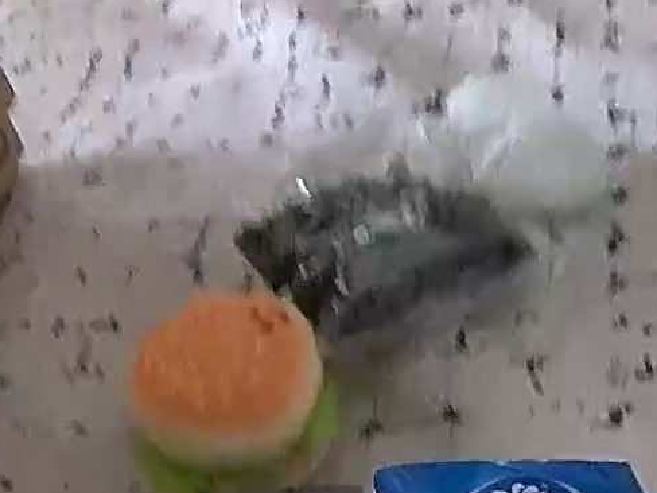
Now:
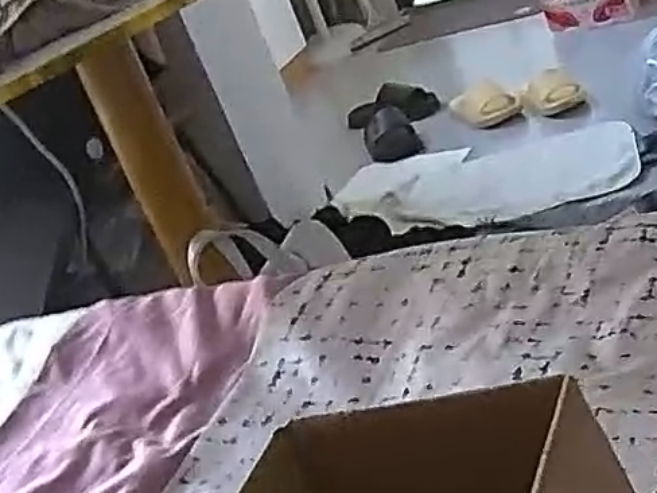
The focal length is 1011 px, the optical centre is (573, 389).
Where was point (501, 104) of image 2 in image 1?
out of view
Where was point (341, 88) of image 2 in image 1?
out of view
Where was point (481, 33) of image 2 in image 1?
out of view
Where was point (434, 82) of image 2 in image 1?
out of view
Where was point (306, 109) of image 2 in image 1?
out of view
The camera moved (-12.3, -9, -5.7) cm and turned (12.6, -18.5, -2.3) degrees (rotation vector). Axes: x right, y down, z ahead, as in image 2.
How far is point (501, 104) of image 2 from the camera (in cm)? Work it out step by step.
Match in image 1: out of view, so can't triangulate
Depth ≈ 226.9 cm
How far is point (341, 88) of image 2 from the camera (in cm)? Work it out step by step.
Match in image 1: out of view, so can't triangulate
Depth ≈ 285.1 cm
